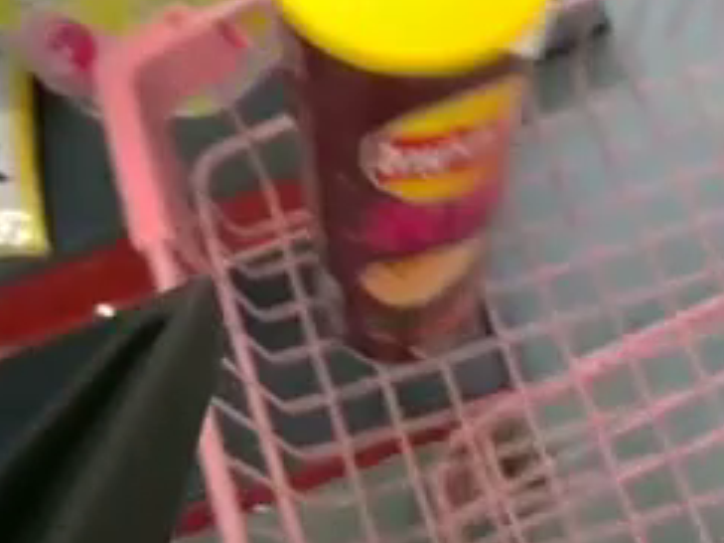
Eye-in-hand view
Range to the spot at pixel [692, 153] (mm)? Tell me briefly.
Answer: In this image, the depth of the spot at pixel [692, 153] is roughly 999 mm.
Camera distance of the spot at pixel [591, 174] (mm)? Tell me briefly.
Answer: From the lens, the spot at pixel [591, 174] is about 1002 mm away.
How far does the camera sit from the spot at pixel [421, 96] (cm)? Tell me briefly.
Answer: The spot at pixel [421, 96] appears at a camera distance of 22.5 cm.
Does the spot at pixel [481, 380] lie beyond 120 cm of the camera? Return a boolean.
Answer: False
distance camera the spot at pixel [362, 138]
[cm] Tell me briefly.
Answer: From the viewpoint of this photo, the spot at pixel [362, 138] is 24.4 cm away.
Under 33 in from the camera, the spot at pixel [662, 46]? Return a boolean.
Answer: False
